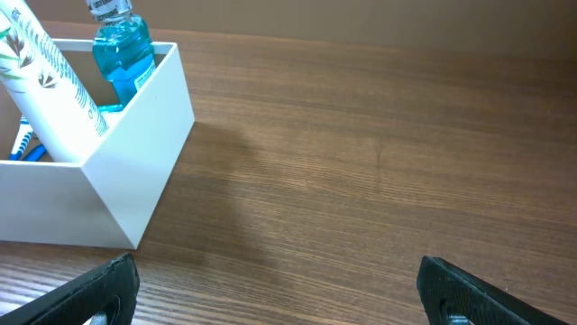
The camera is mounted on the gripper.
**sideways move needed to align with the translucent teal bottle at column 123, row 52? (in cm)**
It comes to 14.0 cm left.

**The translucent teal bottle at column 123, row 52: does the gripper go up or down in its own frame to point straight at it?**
You'd move up.

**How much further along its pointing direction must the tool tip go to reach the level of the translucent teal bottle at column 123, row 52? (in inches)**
About 7.5 in.

